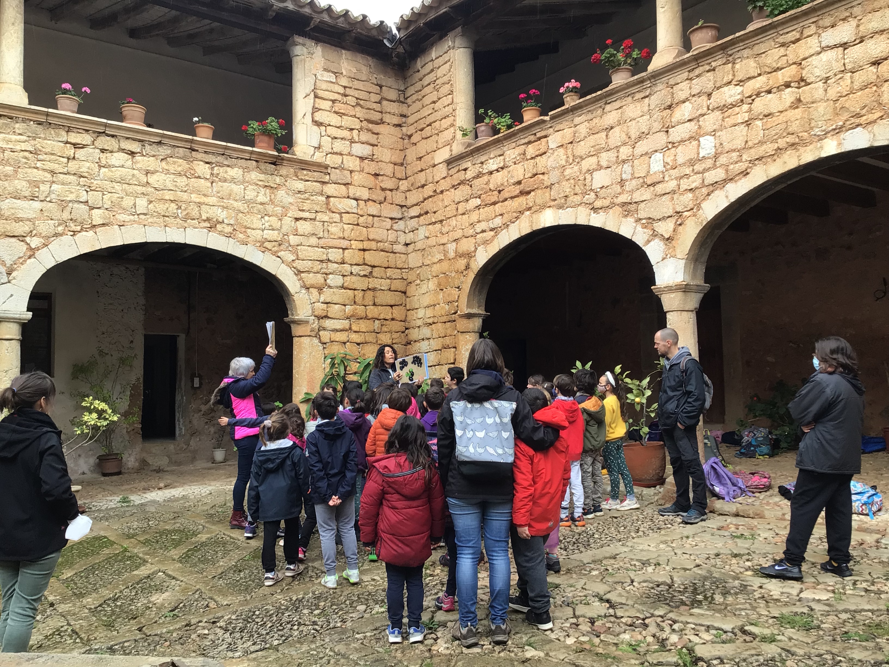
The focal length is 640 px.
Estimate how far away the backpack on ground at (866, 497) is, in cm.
488.7
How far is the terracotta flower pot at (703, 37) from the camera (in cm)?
580.5
